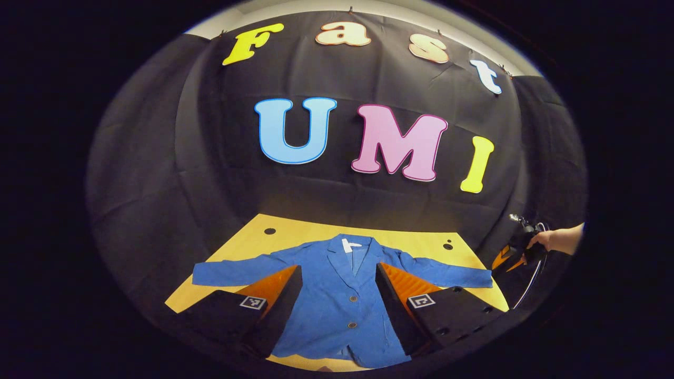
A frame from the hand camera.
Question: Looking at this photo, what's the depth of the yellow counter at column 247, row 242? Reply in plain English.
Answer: From the lens, the yellow counter at column 247, row 242 is about 23.2 in away.

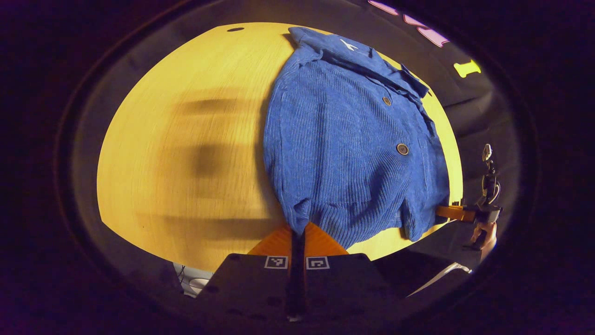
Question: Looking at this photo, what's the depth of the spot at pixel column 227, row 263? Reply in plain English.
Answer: From the lens, the spot at pixel column 227, row 263 is about 2.5 in away.

